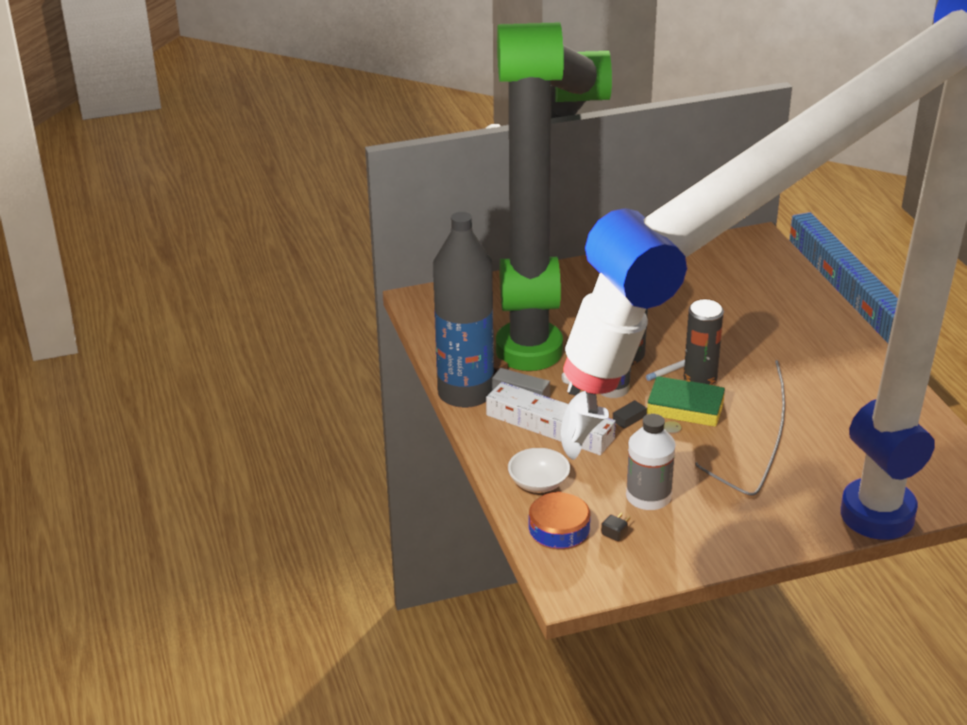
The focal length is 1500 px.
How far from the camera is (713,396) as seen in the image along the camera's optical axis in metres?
2.279

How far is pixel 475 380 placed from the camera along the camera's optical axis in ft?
7.494

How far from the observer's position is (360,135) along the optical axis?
4.750 m

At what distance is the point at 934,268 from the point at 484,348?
2.308 ft

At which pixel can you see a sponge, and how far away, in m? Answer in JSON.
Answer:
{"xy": [686, 400], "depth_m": 2.272}

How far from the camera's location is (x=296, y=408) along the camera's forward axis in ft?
11.742

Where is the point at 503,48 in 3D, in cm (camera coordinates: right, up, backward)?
(2.8, 44.1, -210.9)

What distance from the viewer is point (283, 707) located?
2.815m

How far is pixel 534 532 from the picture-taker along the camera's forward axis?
2.047 metres

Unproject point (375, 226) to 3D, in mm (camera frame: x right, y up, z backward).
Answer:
(-181, 228, -2510)

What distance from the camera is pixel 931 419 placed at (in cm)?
227.0

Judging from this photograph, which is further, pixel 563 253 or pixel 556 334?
pixel 563 253

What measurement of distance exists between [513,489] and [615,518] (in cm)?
16.8

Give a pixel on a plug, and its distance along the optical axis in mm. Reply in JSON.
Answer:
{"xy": [615, 527], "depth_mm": 2044}

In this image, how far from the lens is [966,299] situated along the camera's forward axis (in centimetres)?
392.9

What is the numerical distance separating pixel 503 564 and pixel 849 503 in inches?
43.42

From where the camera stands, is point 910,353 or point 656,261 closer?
point 656,261

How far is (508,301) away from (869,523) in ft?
2.105

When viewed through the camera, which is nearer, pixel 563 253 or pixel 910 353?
pixel 910 353
